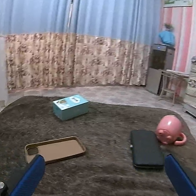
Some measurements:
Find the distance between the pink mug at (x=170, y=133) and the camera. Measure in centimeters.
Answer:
~38.2 centimeters
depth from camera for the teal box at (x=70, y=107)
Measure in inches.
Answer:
~19.0 inches
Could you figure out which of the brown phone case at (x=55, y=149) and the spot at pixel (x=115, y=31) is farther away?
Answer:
the spot at pixel (x=115, y=31)
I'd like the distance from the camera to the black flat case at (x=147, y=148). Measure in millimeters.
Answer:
~352 millimeters
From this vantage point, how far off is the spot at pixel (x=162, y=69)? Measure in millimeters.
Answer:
~2672 millimeters
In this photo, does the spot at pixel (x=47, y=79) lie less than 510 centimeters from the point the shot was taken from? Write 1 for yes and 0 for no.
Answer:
1
